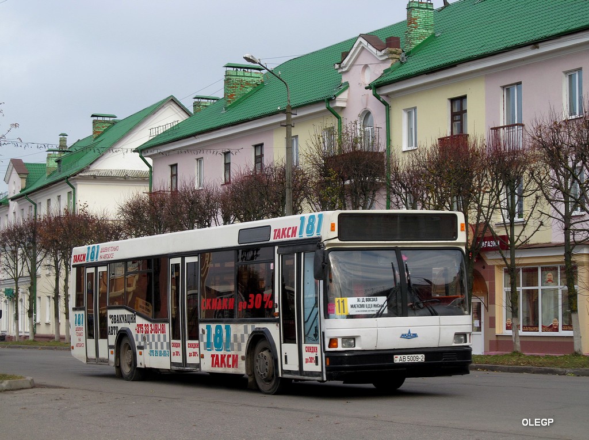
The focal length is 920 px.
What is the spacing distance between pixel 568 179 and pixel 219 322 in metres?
11.1

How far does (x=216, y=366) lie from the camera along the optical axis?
16266 millimetres

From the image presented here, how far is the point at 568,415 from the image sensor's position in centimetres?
1117

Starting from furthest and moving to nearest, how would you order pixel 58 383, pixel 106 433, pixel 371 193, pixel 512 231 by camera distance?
pixel 371 193 > pixel 512 231 > pixel 58 383 > pixel 106 433

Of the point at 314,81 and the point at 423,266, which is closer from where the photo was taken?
the point at 423,266

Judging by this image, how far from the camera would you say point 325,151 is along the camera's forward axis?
29.7 meters

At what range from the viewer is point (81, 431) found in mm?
10688

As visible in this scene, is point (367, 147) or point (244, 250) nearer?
point (244, 250)

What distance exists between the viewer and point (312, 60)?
44062 millimetres

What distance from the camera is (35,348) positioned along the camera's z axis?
156 feet

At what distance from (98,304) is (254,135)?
21.2 m

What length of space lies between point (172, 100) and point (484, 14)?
3279 centimetres

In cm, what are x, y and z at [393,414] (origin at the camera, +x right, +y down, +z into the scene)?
(125, 244, 1157)

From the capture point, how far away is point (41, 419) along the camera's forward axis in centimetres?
1197

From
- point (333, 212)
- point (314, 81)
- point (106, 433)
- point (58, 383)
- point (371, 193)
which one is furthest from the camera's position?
point (314, 81)

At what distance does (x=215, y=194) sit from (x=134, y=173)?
83.9ft

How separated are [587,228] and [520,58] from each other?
616 centimetres

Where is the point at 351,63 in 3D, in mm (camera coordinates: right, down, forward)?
(2183, -6038, 35500)

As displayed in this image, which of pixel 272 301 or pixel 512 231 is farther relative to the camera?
pixel 512 231

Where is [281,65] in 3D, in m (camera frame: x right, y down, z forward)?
(-0.66, -7.92, 47.28)

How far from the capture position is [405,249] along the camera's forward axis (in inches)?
543

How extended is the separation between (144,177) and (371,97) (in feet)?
95.4

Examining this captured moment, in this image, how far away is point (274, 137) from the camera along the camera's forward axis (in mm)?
39500
